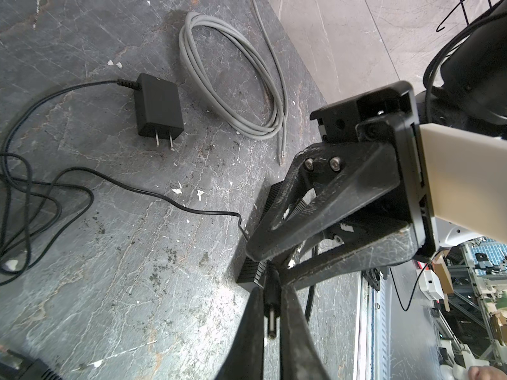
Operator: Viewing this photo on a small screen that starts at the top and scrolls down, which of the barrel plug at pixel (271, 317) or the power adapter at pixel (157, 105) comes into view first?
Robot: the power adapter
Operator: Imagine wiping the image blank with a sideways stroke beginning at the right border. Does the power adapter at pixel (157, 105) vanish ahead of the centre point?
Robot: no
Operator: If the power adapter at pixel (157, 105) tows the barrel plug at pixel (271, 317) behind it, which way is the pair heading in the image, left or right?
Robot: left
